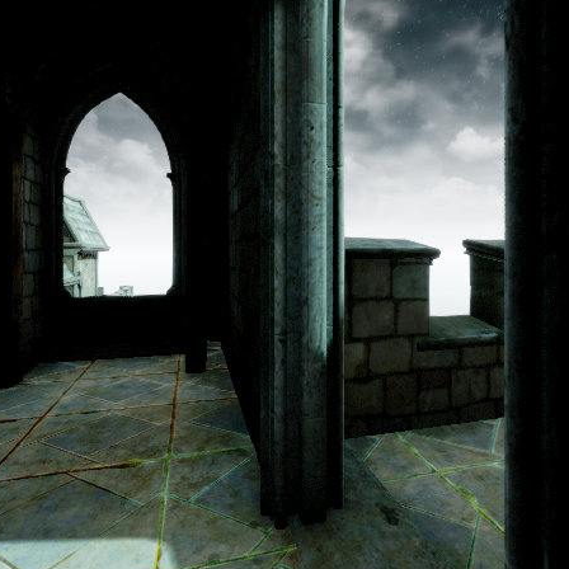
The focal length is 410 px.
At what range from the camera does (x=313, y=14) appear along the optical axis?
7.13 ft

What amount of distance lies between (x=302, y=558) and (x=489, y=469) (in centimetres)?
165

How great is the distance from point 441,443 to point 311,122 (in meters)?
2.78

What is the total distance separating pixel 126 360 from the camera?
251 inches

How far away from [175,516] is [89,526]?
0.48 m

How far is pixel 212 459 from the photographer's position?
10.8 feet

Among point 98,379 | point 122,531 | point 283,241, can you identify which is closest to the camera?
point 283,241

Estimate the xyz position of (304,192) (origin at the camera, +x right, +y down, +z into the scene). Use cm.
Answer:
(11, -52, 224)

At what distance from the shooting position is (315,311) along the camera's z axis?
2299mm

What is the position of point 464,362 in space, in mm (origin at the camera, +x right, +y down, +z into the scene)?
(1688, 725, 3754)

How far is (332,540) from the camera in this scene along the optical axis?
2.25 m

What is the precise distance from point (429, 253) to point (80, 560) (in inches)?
125

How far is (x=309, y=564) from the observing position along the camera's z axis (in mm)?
2089

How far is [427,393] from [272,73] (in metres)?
2.96

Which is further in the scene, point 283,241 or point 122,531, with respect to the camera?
point 122,531

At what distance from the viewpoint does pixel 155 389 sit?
4975mm

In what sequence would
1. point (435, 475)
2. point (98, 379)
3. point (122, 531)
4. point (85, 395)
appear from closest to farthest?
point (122, 531)
point (435, 475)
point (85, 395)
point (98, 379)

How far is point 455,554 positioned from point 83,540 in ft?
6.60

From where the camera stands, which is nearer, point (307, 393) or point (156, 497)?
point (307, 393)

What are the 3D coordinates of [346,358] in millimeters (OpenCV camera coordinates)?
(535, 626, 3493)

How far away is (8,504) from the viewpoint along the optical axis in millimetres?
2790

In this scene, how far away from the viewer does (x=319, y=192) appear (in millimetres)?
2256

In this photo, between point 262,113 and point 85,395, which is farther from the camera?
point 85,395
